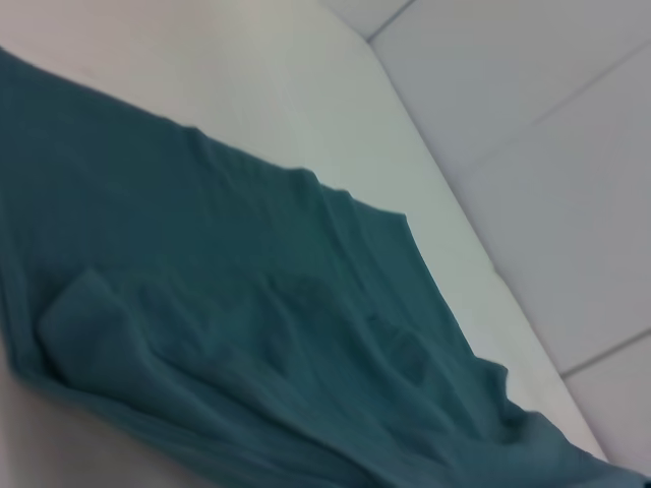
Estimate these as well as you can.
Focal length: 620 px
I'd like the distance from the camera to pixel (644, 131). Answer in cm. A rough figure will do. Digits only.
=> 95
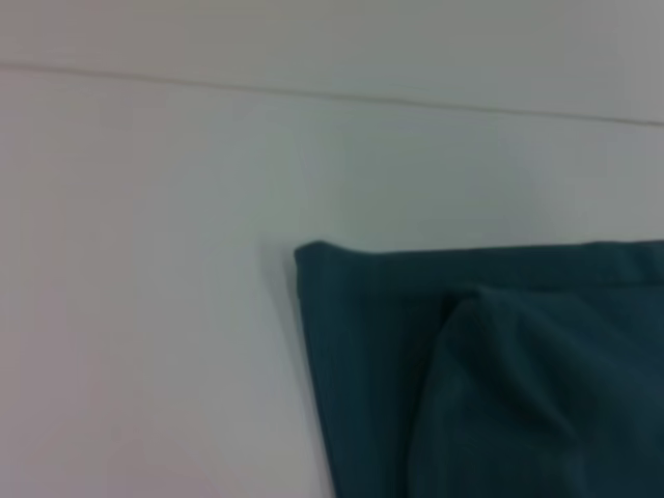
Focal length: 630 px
I'd like the distance from the camera to the blue shirt @ (488, 374). Answer in cm. A rough figure will do. Digits only.
=> 25
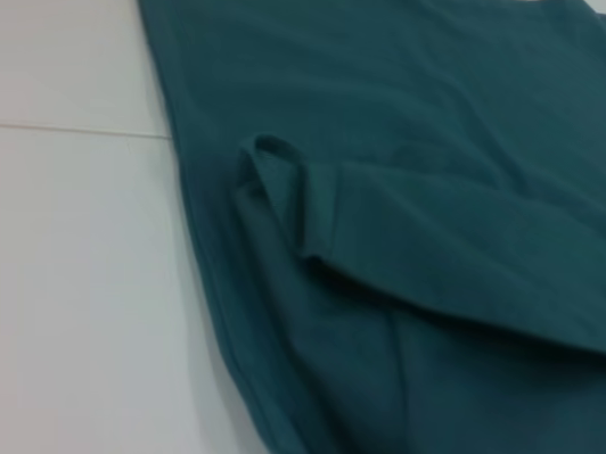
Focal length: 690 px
I'd like the distance from the camera to pixel (490, 314). Answer in cm. A rough figure will do. Digits only.
=> 28
